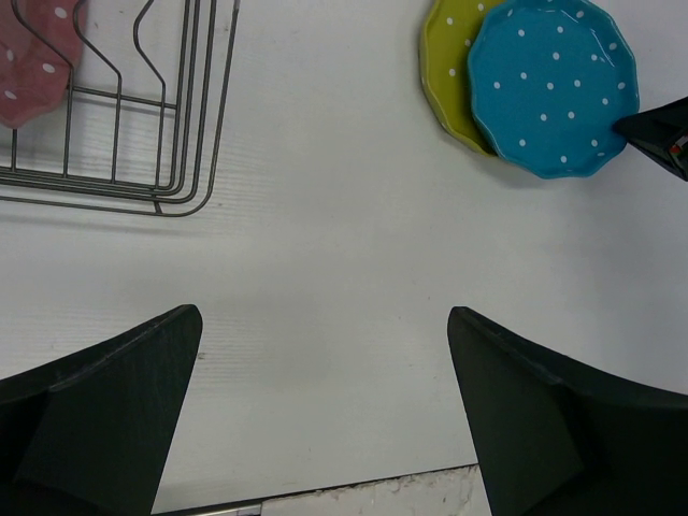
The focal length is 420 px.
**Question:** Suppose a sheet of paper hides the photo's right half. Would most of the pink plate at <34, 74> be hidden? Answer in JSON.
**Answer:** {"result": "no"}

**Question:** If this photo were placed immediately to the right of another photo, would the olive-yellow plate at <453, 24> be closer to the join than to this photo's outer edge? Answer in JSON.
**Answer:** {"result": "no"}

